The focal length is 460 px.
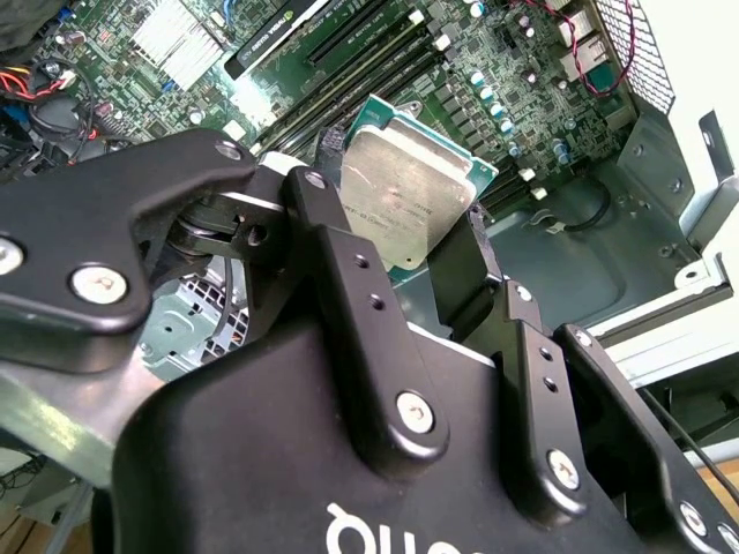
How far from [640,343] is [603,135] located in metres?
0.165

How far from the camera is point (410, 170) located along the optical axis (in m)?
0.146

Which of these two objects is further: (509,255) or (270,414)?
(509,255)

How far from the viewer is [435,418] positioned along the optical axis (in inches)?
2.70

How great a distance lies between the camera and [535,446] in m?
0.075

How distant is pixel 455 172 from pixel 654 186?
0.168 metres

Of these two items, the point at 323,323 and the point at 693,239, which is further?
the point at 693,239

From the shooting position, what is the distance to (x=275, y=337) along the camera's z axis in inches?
3.03

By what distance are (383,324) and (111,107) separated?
13.27 inches

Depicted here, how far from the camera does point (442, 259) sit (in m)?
0.157

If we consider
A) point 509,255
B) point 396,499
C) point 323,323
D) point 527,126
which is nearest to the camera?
point 396,499

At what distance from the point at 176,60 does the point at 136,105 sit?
51 mm

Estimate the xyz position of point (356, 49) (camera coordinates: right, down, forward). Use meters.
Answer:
(-0.007, -0.149, 0.299)

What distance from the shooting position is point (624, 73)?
0.267m

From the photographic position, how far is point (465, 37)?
0.293 metres

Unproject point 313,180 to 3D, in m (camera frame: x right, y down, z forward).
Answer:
(-0.014, -0.024, 0.118)

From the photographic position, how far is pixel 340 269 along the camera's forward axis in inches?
3.39

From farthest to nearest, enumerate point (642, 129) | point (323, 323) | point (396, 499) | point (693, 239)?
point (642, 129)
point (693, 239)
point (323, 323)
point (396, 499)

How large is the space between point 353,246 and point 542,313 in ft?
0.736

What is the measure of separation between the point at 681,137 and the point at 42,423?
23.6 centimetres

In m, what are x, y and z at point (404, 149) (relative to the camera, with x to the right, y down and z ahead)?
(0.012, -0.040, 0.144)

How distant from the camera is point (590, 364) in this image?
11.3 cm

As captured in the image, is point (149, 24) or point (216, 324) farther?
point (216, 324)
